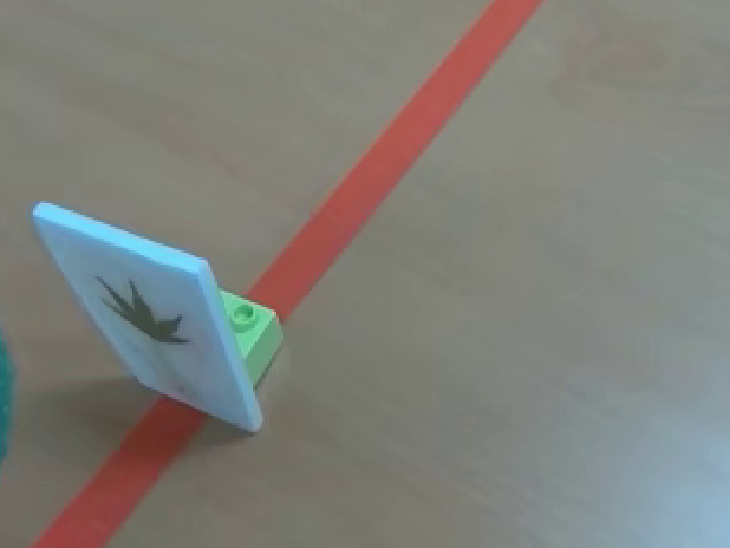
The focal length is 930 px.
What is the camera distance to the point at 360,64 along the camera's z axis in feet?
1.41

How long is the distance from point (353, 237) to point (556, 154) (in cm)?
9.3

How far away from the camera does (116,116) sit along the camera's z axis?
0.43 meters

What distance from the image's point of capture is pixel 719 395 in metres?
0.32

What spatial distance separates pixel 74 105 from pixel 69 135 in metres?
0.02

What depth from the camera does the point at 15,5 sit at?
474 millimetres

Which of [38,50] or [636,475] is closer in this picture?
[636,475]

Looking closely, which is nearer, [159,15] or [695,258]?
[695,258]

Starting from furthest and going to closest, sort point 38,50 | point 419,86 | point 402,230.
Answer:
point 38,50 → point 419,86 → point 402,230

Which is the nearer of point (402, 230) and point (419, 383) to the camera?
point (419, 383)

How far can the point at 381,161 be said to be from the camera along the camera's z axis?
398 mm

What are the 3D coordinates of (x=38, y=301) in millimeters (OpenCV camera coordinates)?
(-126, 11, 378)

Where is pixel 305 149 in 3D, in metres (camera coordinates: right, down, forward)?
(-0.024, -0.053, 0.406)

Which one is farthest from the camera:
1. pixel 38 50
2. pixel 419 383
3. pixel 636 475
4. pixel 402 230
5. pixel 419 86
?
pixel 38 50

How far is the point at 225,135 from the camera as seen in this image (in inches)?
16.35

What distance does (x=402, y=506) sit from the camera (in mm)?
315

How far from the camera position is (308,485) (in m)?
0.32

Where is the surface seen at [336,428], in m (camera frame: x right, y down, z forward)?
(-0.010, 0.056, 0.333)

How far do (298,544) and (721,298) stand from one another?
0.594 ft

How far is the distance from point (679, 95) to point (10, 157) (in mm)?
292

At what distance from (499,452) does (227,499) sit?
0.314 feet

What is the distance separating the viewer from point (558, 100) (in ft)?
1.33

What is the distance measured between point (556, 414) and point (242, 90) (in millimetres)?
208
